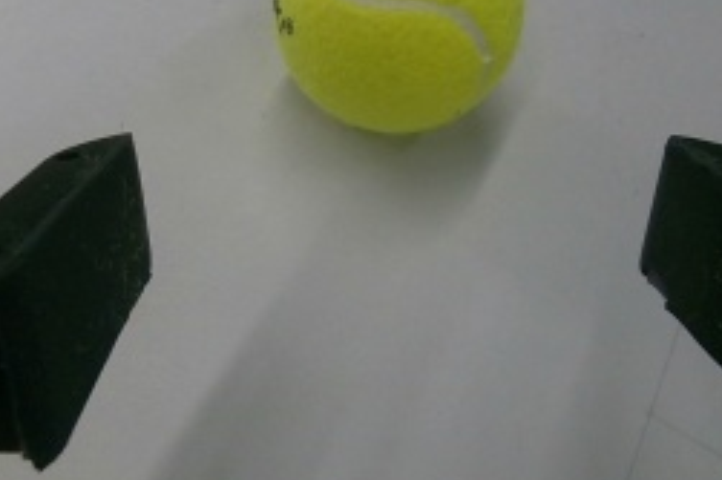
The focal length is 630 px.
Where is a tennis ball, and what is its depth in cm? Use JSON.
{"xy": [395, 4], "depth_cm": 13.9}
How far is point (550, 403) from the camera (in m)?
0.150
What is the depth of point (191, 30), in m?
0.201
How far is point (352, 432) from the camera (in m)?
0.140
